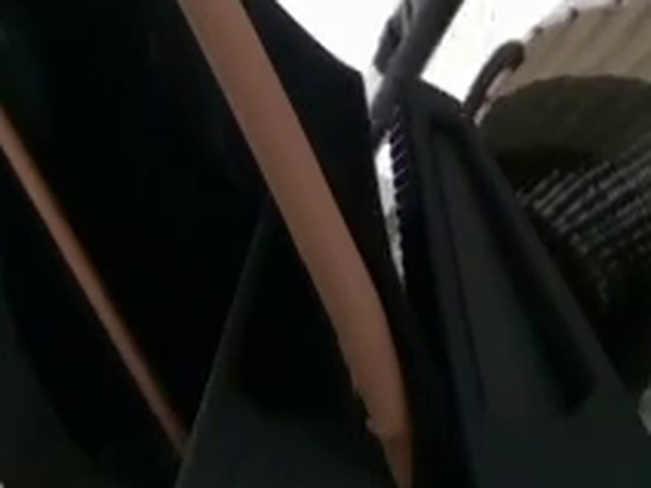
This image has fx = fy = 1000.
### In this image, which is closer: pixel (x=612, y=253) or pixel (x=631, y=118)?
pixel (x=631, y=118)

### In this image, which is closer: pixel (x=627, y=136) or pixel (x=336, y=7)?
pixel (x=627, y=136)

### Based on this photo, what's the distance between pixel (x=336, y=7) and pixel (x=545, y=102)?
about 40.8 cm

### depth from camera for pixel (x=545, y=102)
about 105.0 cm

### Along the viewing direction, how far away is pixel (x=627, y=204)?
about 120.3 cm

